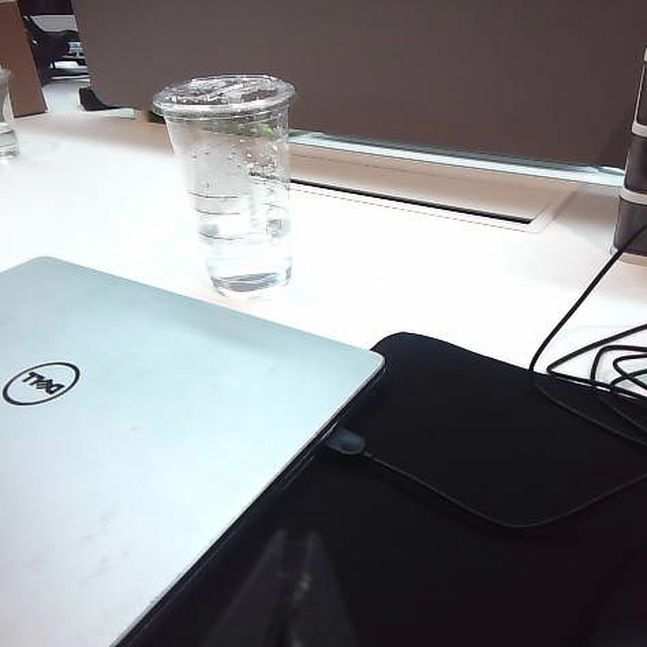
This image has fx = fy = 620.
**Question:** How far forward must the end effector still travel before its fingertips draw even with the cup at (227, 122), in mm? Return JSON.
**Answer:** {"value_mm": 333}

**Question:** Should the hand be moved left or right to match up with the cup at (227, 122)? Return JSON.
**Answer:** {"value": "left"}

